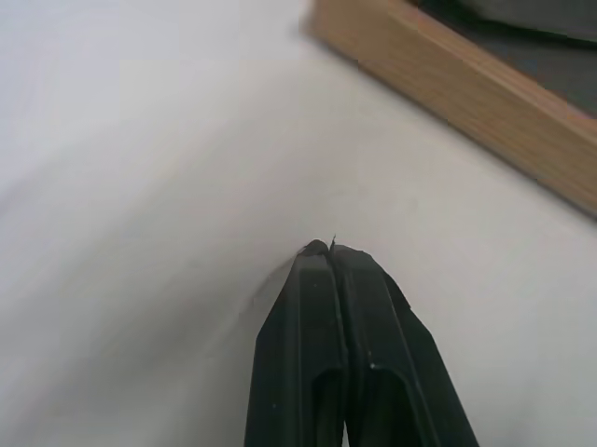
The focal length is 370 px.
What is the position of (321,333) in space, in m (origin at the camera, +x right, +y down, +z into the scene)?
(0.004, 0.018, 0.061)

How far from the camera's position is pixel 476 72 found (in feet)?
0.37

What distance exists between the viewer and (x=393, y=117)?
4.94 inches

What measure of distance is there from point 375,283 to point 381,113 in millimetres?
75

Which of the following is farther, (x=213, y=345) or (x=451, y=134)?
(x=451, y=134)

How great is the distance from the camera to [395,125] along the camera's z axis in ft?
0.41

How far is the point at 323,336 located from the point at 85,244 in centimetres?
6.7

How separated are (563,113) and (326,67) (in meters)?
0.08

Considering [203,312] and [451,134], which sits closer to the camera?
[203,312]

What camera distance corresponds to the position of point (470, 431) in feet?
0.17

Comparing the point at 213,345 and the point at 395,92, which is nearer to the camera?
the point at 213,345

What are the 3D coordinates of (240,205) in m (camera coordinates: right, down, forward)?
(-0.016, -0.006, 0.104)

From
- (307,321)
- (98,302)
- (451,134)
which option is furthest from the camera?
(451,134)

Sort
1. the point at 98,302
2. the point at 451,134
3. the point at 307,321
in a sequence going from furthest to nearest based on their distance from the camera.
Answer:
the point at 451,134 → the point at 98,302 → the point at 307,321

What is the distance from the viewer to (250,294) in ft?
0.31

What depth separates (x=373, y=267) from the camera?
0.248 ft

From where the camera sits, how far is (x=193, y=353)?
0.09m

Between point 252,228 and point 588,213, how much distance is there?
4.72 inches

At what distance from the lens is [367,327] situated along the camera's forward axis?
0.203 feet

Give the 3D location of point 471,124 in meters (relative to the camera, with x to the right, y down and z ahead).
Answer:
(0.059, -0.035, 0.125)

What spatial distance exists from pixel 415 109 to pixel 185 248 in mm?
91

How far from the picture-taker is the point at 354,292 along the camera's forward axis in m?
0.07
